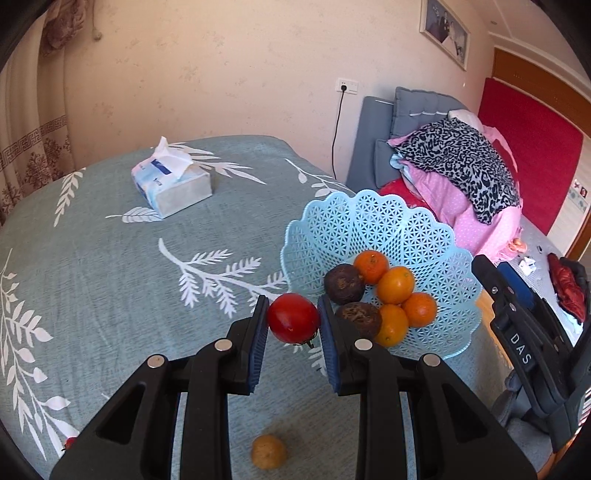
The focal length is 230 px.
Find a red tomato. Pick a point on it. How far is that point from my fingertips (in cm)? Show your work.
Where the fingertips would meet: pixel (292, 303), depth ≈ 13.1 cm
Red tomato: pixel (293, 318), depth ≈ 10.9 cm
Forward = object depth - fingertip depth = 10.9 - 13.1 = -2.2 cm
Right of the fingertips ≈ 0.0 cm
Down from the fingertips ≈ 0.2 cm
Straight-line distance = √(forward² + right² + down²) = √((-2.2)² + 0.0² + 0.2²) = 2.2 cm
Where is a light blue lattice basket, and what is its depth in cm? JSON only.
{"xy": [355, 222], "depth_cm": 27.7}
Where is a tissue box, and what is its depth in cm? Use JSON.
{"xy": [172, 185], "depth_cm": 26.8}
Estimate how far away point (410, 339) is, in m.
0.187
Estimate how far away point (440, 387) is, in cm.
5.0
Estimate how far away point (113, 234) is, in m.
0.243
